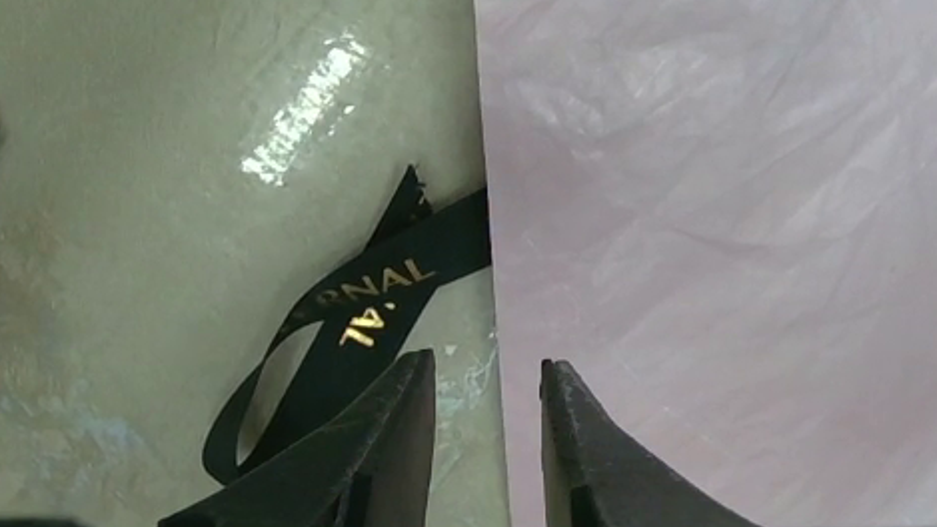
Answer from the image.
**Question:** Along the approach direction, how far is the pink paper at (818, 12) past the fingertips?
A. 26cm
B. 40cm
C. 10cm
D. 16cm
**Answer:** C.

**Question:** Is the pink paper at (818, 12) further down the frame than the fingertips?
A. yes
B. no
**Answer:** B.

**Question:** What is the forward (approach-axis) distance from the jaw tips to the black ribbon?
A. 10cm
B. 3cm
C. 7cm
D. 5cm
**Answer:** C.

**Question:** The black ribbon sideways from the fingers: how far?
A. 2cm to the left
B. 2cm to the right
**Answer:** A.

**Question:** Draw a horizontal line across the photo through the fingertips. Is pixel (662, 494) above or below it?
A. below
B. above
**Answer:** A.

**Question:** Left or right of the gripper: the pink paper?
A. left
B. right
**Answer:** B.

